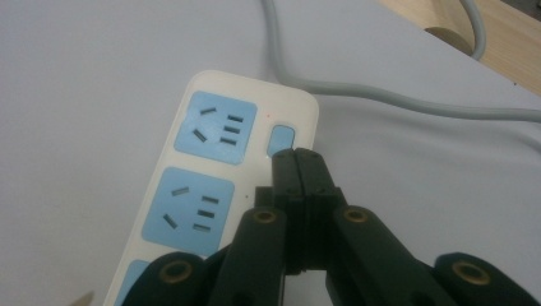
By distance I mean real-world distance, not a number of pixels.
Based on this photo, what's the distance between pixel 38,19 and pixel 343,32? Roughly 0.21 m
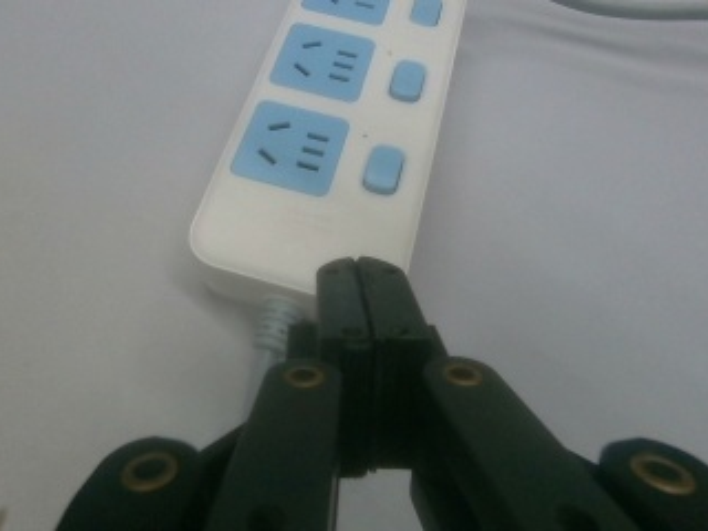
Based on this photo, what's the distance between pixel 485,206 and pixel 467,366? Roughly 0.14 m
